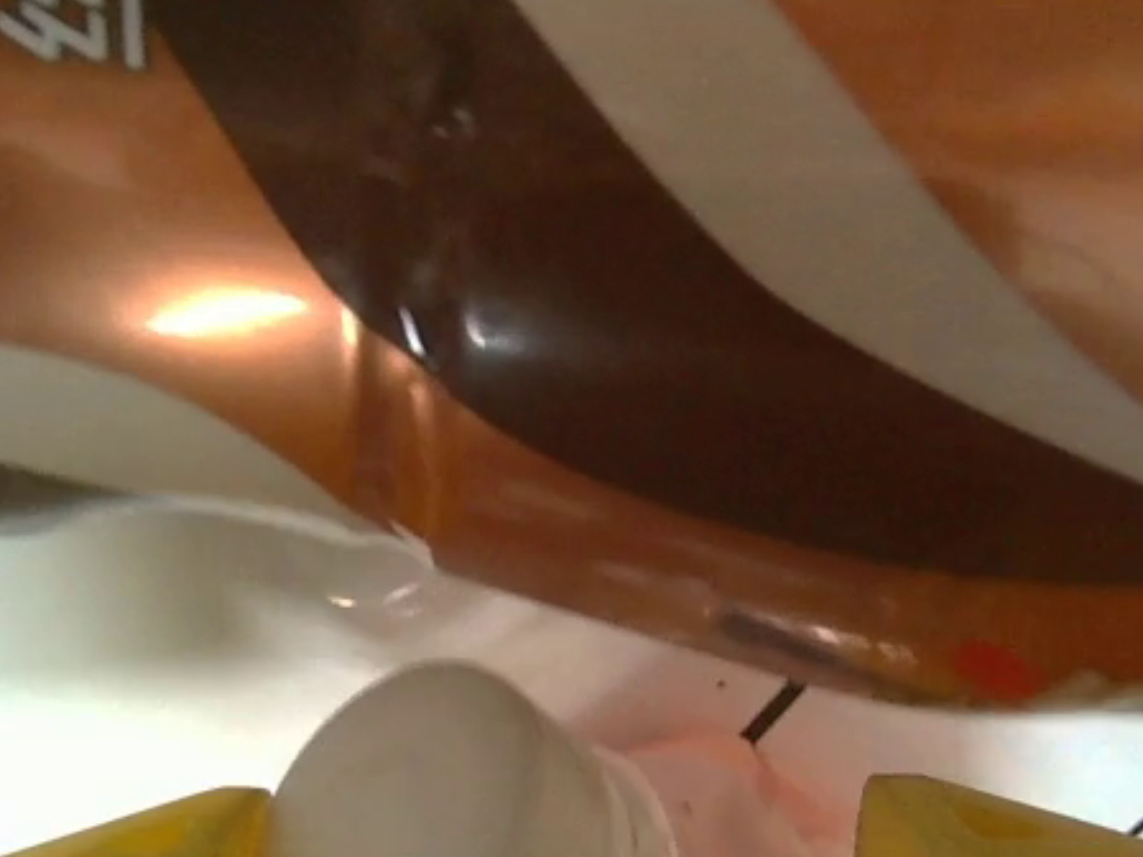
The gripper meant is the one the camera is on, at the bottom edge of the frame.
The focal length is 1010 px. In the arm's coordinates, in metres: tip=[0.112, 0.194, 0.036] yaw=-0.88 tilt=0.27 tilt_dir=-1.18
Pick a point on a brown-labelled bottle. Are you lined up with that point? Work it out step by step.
Brown-labelled bottle: at (697, 302)
Spot straight below the gripper: (567, 836)
Offset right in the image ≈ 0.001 m
Offset up in the image ≈ 0.060 m
Image right, in the arm's axes = (cos(yaw), sin(yaw)) = (cos(-0.88), sin(-0.88)) = (0.637, -0.771)
Image up, in the arm's axes = (-sin(yaw), cos(yaw)) = (0.771, 0.637)
Move = offset right * image right + offset up * image up = 0.001 * (0.637, -0.771) + 0.060 * (0.771, 0.637) = (0.047, 0.037) m
New position = tip + move = (0.112, 0.194) + (0.047, 0.037) = (0.159, 0.231) m
Length of the move = sqrt(0.047^2 + 0.037^2) = 0.060 m
Lined up (within 0.02 m)? 0.060 >= 0.02, so no
